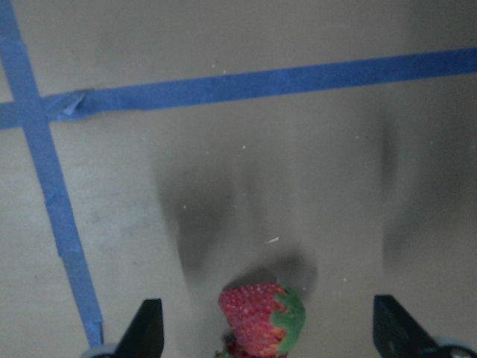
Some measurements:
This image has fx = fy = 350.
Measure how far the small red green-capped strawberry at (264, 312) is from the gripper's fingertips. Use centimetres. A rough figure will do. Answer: 2 centimetres
